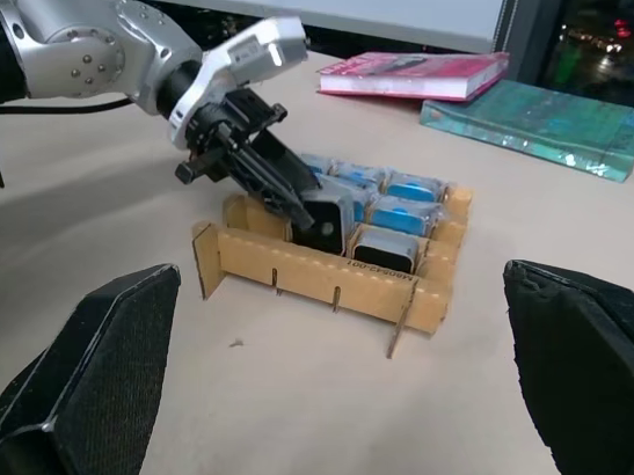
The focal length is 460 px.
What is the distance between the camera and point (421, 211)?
342 millimetres

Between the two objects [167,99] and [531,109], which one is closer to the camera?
[167,99]

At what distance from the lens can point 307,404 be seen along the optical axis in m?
0.255

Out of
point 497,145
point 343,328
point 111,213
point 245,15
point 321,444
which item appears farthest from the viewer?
point 245,15

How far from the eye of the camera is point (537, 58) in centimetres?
85.3

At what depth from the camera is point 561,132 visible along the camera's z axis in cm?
55.3

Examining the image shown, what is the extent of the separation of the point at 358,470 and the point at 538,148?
0.467 m

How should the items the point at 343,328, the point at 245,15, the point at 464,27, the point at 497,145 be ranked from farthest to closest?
1. the point at 245,15
2. the point at 464,27
3. the point at 497,145
4. the point at 343,328

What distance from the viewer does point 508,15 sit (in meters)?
0.811

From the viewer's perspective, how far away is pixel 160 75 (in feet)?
1.004

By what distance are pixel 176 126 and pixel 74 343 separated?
0.256 metres

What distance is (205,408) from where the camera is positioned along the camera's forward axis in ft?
0.812

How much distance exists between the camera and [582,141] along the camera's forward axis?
533mm

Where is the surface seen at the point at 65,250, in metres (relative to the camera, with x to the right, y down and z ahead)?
(-0.196, 0.010, 0.346)

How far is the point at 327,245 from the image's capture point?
0.321 metres

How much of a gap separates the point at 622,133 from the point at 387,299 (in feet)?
1.421

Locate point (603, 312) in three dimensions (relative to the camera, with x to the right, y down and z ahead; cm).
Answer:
(4.5, 1.2, 7.3)

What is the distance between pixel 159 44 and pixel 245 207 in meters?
0.125

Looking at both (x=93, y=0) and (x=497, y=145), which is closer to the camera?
(x=93, y=0)

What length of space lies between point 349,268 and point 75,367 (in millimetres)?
249

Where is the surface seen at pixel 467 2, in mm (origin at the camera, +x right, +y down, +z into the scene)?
(273, -427, 847)

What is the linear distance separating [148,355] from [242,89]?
25.6 centimetres
